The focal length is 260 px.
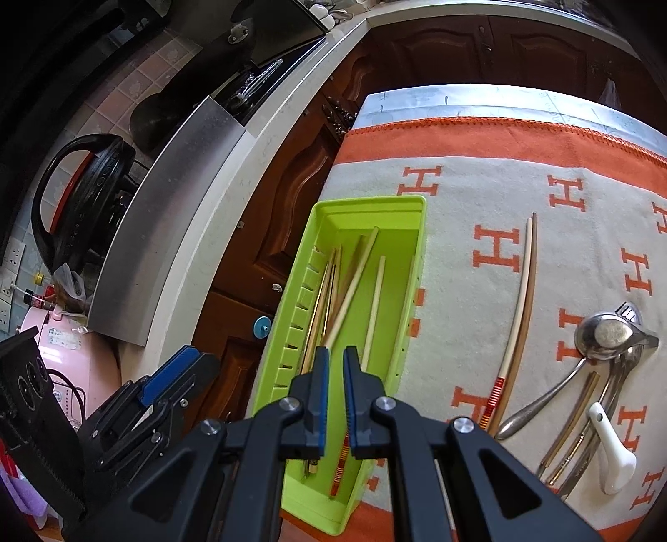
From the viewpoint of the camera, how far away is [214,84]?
40.4 cm

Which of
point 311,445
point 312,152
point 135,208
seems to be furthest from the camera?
point 312,152

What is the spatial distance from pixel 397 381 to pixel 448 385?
0.142 feet

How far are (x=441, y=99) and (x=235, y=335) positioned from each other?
488 millimetres

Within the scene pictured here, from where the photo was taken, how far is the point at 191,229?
28.6cm

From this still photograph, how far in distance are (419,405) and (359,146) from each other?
1.103 ft

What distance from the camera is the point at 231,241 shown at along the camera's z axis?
31.6cm

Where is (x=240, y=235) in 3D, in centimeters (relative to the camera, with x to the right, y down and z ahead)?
(-12.7, -7.0, 32.4)

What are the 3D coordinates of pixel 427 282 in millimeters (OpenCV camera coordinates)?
(85, -4, 222)

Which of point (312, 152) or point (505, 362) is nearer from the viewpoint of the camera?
point (505, 362)

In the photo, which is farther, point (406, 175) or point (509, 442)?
point (406, 175)

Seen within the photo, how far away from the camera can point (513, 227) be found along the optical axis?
19.5 centimetres

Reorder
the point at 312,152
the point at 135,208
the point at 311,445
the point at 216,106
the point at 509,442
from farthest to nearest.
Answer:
the point at 312,152
the point at 216,106
the point at 135,208
the point at 509,442
the point at 311,445

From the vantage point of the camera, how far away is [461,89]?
286 mm

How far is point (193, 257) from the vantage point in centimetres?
25.5

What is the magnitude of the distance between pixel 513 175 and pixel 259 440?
308mm

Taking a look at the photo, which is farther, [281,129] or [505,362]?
[281,129]

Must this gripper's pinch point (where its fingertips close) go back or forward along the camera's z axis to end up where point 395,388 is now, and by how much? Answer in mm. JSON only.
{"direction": "forward", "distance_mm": 59}

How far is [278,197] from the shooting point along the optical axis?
37.8 cm

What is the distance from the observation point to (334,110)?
428 millimetres

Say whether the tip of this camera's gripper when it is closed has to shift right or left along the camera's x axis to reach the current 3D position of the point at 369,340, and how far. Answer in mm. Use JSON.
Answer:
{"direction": "right", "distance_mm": 31}

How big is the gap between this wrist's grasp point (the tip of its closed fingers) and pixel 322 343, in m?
0.116

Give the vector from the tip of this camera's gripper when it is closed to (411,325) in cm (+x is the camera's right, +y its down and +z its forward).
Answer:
(6.7, -0.3, 8.7)

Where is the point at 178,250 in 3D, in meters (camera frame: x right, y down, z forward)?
(-0.204, -0.048, 0.286)

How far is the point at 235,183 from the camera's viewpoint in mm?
280

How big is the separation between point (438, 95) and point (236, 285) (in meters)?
0.437

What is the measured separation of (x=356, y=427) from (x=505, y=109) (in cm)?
41.5
